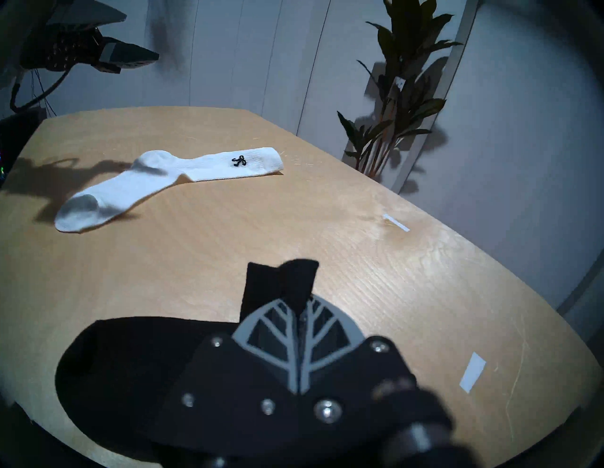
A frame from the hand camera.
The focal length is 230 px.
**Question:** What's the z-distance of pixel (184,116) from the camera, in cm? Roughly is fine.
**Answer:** 54 centimetres

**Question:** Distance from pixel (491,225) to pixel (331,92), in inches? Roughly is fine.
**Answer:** 65 inches

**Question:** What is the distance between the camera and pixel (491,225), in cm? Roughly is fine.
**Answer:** 131 centimetres

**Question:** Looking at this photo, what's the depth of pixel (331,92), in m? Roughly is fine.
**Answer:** 1.93 metres

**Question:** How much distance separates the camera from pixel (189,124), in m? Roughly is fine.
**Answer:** 0.49 metres

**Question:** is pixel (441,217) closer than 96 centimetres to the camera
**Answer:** no

